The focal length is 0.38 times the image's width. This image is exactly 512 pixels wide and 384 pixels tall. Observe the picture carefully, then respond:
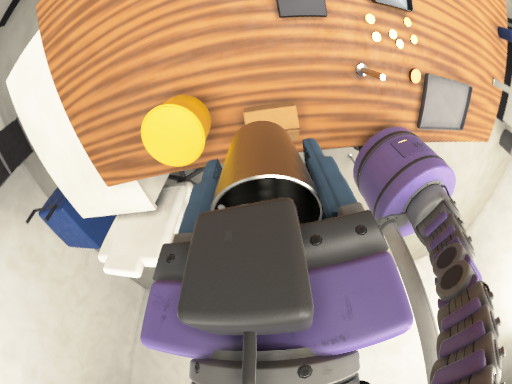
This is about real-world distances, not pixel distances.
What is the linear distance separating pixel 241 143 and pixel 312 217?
6.7 cm

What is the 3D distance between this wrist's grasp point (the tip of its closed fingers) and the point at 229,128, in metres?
0.522

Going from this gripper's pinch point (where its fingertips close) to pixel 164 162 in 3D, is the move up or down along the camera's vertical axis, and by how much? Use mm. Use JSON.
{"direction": "up", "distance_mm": 70}

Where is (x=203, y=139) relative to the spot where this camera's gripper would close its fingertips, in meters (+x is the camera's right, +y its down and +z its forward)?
(-0.152, -0.123, 0.362)

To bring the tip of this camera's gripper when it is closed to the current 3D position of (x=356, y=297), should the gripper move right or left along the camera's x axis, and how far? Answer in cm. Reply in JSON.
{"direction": "right", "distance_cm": 2.4}

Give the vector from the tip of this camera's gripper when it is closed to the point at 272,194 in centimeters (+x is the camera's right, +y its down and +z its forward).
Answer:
(0.9, 2.6, 1.1)

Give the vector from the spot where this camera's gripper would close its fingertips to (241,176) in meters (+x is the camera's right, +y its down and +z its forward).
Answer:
(-0.013, 0.016, -0.063)

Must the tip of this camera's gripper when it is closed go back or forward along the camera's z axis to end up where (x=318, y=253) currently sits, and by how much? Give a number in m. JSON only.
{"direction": "back", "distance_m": 0.094}

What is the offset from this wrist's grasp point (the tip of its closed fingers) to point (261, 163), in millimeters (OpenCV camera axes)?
(-3, 9, -59)

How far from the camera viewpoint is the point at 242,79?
52.1cm

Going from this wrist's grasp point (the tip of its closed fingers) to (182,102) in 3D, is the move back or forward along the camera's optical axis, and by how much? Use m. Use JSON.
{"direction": "forward", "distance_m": 0.326}

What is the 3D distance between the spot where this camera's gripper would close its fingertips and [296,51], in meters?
0.504

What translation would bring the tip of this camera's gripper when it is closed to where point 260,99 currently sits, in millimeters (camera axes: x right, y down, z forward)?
(8, -267, 409)

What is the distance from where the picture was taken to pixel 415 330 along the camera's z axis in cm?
230.5

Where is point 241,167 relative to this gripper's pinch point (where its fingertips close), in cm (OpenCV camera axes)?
(-1.3, 1.1, -5.6)

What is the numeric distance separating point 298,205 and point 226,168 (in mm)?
61

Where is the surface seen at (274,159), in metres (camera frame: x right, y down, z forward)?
(0.010, -0.017, 0.101)

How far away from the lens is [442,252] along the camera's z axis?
286 mm

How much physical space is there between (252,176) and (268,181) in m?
0.091

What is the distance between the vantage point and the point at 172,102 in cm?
46.8
